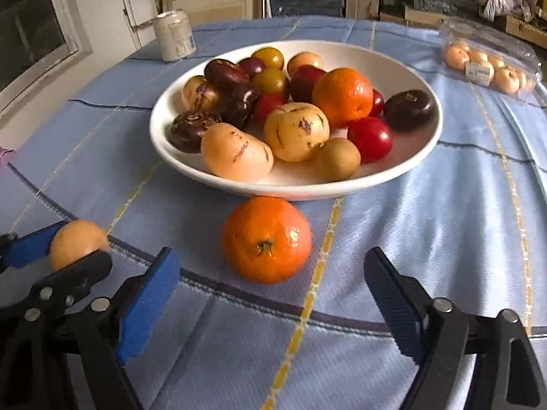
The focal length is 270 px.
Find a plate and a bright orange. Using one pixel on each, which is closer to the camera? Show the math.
Plate: pixel (399, 77), depth: about 23.6 cm
Bright orange: pixel (265, 236), depth: about 11.7 cm
Depths: 11.7 < 23.6
Answer: bright orange
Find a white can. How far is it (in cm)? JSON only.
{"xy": [172, 28], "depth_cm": 36.8}
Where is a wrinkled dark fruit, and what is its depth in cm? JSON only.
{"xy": [189, 127], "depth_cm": 19.3}
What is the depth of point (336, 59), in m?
0.288
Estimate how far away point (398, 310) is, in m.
0.077
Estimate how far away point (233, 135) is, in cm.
14.8
